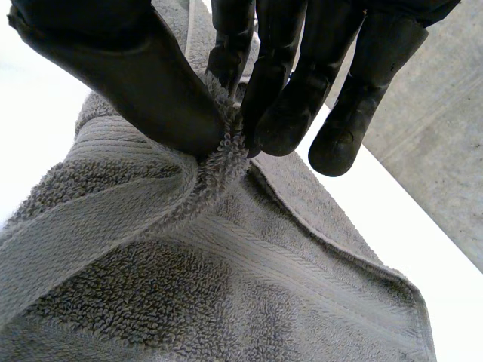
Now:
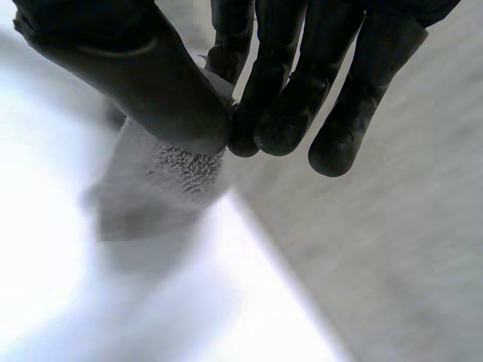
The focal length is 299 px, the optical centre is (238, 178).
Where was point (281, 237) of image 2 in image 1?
[447, 201]
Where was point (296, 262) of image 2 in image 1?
[468, 226]
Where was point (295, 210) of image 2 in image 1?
[466, 172]
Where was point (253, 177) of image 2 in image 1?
[410, 143]
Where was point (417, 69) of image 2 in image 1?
out of view
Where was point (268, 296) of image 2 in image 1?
[450, 255]
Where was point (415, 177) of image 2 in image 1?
out of view
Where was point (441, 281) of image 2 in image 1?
out of view
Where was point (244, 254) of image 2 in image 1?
[415, 215]
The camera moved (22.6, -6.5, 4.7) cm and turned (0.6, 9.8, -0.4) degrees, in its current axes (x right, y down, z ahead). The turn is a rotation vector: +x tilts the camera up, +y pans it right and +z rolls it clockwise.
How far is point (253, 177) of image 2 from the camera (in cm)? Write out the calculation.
In image 1: (410, 143)
Lens distortion: small
Corrected for the turn = (410, 143) rotated by (-0.6, -9.8, 0.4) degrees = (348, 150)
Disparity in x = 348 − 253 = 95 px
Pixels from centre = 348 − 238 = 110 px
Depth = (focal length × move right − pixels from centre × move ahead) / disparity = (299 × 22.6 − 110 × 4.7) / 95 = (6757.4 − 517) / 95 = 6240.4 / 95 = 65.7 cm
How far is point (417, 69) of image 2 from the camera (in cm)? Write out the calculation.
In image 1: out of view, so can't triangulate
Depth ≈ 48.4 cm
